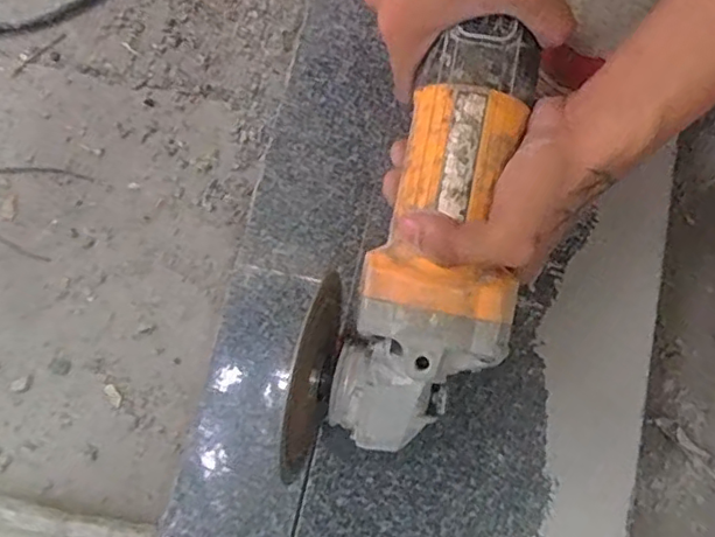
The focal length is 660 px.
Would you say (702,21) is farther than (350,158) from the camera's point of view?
No

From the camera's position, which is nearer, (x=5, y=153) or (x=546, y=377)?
(x=546, y=377)

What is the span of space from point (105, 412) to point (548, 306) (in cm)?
27.9

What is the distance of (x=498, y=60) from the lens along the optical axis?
0.30 meters

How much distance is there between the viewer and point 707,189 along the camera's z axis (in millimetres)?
434

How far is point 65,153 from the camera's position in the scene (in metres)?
0.46

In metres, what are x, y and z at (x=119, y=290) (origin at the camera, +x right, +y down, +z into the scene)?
(-0.152, 0.014, 0.442)

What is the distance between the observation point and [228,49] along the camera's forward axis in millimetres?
471

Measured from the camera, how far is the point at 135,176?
0.46 metres

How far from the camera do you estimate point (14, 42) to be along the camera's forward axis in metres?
0.48

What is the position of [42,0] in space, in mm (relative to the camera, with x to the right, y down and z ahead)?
(-219, -188, 483)

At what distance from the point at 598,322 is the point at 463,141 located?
14.5 centimetres

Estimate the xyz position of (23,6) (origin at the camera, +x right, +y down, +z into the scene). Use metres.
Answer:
(-0.232, -0.183, 0.482)

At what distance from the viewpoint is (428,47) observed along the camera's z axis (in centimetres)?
31.4

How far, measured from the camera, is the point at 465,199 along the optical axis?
11.65 inches

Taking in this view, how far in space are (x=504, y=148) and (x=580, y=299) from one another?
0.390 feet

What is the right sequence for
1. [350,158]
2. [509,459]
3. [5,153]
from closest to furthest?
[509,459], [350,158], [5,153]

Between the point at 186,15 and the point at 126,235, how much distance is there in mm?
162

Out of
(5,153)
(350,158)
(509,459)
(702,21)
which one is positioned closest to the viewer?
(702,21)

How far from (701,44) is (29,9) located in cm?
43.9

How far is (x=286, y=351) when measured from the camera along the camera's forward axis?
1.235 feet

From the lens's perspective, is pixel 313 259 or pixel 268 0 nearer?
pixel 313 259

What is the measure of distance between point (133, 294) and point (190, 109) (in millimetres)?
132
